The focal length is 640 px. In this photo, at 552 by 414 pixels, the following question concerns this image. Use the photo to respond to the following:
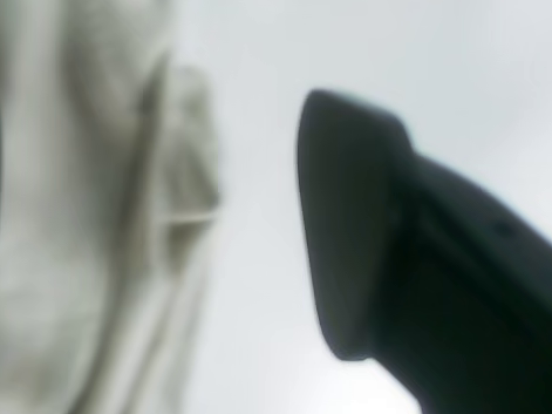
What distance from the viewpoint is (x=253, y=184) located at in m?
0.213

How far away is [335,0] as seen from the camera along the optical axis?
0.719ft

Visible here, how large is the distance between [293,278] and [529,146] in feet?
0.301

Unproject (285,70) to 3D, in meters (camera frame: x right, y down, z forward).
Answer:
(0.002, -0.045, 0.215)

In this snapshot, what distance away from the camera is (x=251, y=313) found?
0.214 m

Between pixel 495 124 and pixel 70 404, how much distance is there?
163 mm

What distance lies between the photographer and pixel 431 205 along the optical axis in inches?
3.29

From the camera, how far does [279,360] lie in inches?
8.60

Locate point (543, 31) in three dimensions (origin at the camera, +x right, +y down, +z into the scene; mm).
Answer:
(88, -60, 237)

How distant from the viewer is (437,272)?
81 mm

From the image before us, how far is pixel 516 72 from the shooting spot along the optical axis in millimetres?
235

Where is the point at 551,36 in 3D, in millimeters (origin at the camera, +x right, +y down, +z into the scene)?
(91, -58, 237)

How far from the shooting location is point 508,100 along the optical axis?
0.768 ft

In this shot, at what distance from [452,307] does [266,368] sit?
0.146 m

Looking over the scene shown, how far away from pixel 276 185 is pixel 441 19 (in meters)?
0.080

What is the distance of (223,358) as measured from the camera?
0.698ft
